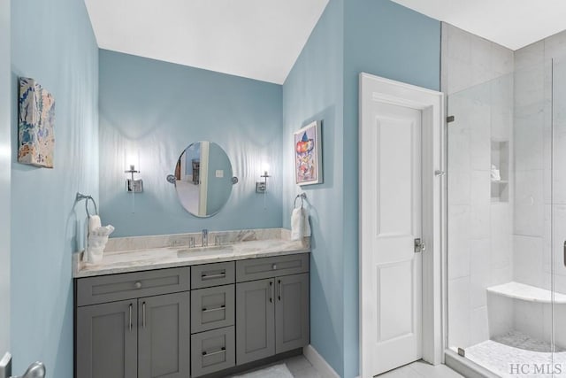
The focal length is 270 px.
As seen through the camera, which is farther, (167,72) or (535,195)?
(167,72)

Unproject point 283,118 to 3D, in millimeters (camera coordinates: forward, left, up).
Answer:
(2785, -5, 722)

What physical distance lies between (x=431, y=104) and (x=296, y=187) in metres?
1.27

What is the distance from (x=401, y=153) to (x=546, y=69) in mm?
1112

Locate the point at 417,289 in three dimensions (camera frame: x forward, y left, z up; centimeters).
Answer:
(216, -107, -80)

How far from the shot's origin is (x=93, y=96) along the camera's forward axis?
1990 millimetres

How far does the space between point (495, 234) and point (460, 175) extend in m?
0.54

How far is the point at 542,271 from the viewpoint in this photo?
198cm

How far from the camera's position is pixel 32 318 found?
1.01 m

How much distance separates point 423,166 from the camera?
7.12 ft

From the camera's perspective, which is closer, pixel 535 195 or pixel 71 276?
pixel 71 276

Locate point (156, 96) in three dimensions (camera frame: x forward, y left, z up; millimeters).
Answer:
(2338, 1079, 788)

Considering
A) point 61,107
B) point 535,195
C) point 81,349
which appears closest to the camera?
point 61,107

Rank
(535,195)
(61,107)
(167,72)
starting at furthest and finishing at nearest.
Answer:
(167,72) → (535,195) → (61,107)

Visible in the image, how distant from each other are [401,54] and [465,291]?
194 cm

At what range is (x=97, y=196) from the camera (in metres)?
2.14

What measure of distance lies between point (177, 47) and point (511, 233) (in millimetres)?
3025

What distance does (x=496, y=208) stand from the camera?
2166 millimetres

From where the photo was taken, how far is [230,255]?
201 centimetres

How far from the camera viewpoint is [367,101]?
1857 millimetres

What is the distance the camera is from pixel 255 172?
2.71 m

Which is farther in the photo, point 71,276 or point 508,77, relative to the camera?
point 508,77

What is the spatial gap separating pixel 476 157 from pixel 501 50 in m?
1.09
